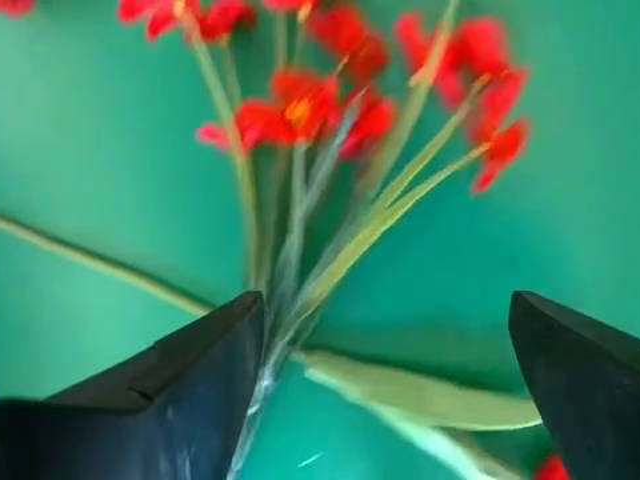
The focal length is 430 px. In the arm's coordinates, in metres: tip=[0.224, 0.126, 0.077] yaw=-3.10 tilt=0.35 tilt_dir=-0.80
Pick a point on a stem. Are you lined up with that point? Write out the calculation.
Stem: at (111, 267)
Going straight down, the gripper lands at: (420, 254)
Gap right in the picture ≈ -0.169 m
Gap up in the picture ≈ -0.012 m
Picture right, in the arm's axes = (cos(yaw), sin(yaw)) = (cos(-3.10), sin(-3.10)) = (-0.999, -0.042)
Picture up, in the arm's axes = (-sin(yaw), cos(yaw)) = (0.042, -0.999)
Move = gap right × picture right + gap up × picture up = -0.169 × (-0.999, -0.042) + (-0.012) × (0.042, -0.999) = (0.168, 0.019) m
Goal = tip + move = (0.224, 0.126) + (0.168, 0.019) = (0.392, 0.145) m
Length of the move = √(0.168² + 0.019²) = 0.169 m
Lined up (within 0.02 m)? 0.169 ≥ 0.02, so no
